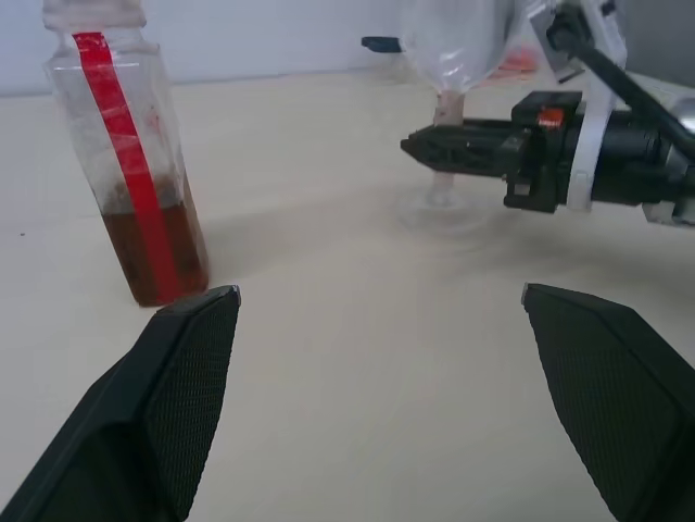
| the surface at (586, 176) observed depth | 21.8 centimetres |
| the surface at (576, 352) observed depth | 8.1 centimetres |
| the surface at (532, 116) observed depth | 22.8 centimetres |
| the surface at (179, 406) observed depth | 6.7 centimetres |
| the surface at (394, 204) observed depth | 33.7 centimetres |
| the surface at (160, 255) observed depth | 23.8 centimetres |
